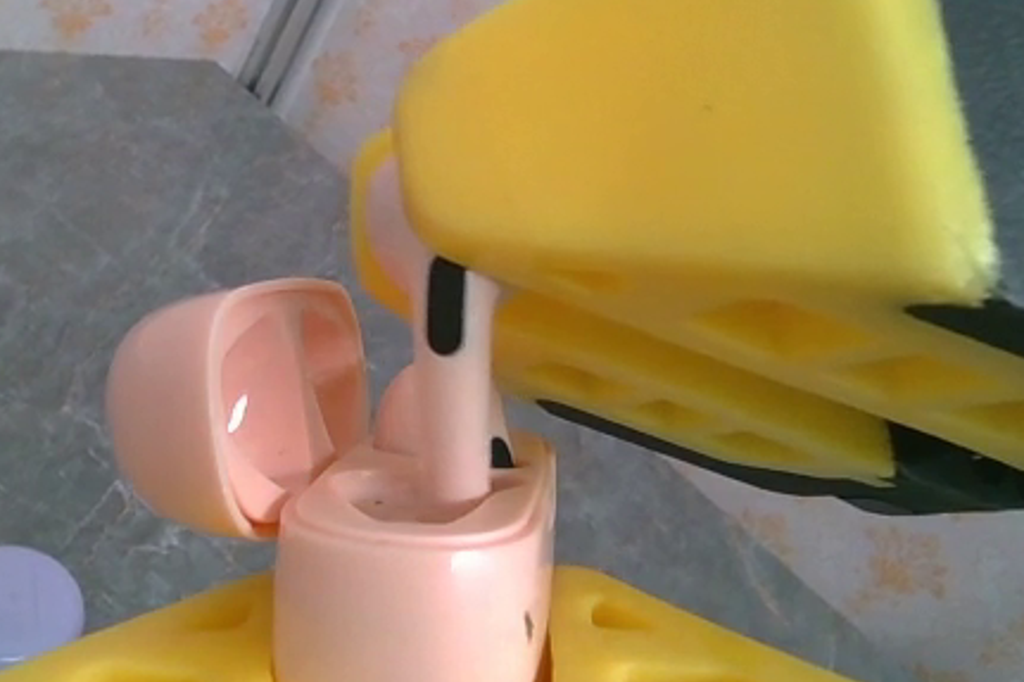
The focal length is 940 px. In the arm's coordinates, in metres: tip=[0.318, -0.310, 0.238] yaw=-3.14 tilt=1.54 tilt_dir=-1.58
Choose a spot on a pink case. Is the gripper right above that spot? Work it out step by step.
Pink case: pixel (419, 630)
Spot straight below the gripper: (418, 619)
Gap right in the picture ≈ -0.011 m
Gap up in the picture ≈ -0.021 m
Picture right, in the arm's axes = (cos(yaw), sin(yaw)) = (cos(-3.14), sin(-3.14)) = (-1.000, -0.002)
Picture up, in the arm's axes = (-sin(yaw), cos(yaw)) = (0.002, -1.000)
Move = gap right × picture right + gap up × picture up = -0.011 × (-1.000, -0.002) + (-0.021) × (0.002, -1.000) = (0.011, 0.021) m
Target = tip + move = (0.318, -0.310) + (0.011, 0.021) = (0.329, -0.289) m
Distance to move = √(0.011² + 0.021²) = 0.024 m
Lined up (within 0.02 m)? 0.024 ≥ 0.02, so no
